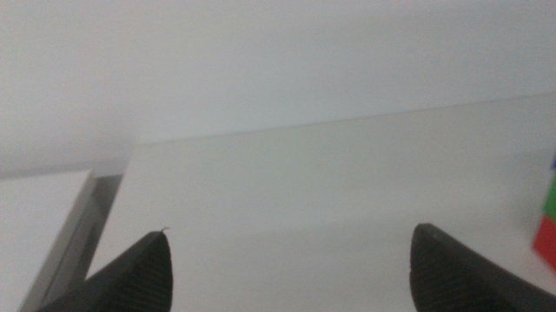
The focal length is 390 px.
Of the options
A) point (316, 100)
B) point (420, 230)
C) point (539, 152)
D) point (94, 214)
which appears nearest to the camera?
point (420, 230)

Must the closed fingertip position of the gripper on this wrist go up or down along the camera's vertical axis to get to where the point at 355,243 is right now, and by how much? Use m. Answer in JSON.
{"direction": "down", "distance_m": 0.066}

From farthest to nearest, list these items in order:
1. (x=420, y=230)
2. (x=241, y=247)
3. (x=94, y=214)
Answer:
(x=94, y=214) → (x=241, y=247) → (x=420, y=230)

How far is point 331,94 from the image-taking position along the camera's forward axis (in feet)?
2.127

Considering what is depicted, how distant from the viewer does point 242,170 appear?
56.9cm

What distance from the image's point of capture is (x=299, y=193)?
0.514m

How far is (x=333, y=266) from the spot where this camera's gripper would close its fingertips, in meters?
0.307

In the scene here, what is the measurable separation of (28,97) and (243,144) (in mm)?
333

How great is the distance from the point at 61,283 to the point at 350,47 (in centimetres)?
50.9

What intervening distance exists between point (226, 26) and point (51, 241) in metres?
0.366

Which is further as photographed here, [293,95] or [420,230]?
[293,95]

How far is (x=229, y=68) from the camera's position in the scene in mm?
606

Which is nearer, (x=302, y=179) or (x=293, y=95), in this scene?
(x=302, y=179)

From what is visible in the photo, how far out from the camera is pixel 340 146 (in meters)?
0.594

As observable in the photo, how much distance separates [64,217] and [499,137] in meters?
0.615

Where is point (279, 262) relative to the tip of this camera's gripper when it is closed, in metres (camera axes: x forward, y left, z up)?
(0.304, 0.007, -0.084)

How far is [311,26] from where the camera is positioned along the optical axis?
58.3cm

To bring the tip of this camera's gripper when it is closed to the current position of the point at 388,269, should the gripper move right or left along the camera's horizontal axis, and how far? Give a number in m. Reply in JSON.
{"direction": "right", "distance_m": 0.104}

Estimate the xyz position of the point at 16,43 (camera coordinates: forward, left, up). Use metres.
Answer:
(0.554, 0.375, 0.161)

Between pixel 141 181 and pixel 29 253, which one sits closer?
pixel 29 253

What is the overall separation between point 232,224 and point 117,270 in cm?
39.2

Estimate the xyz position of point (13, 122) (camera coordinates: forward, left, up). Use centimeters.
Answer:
(61.9, 42.2, 5.6)

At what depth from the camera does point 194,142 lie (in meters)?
0.647

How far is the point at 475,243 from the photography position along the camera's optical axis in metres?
0.417

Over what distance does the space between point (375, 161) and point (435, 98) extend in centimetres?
20.6

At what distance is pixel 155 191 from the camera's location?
549 millimetres

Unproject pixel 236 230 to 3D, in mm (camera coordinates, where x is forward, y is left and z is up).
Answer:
(469, 54, -87)
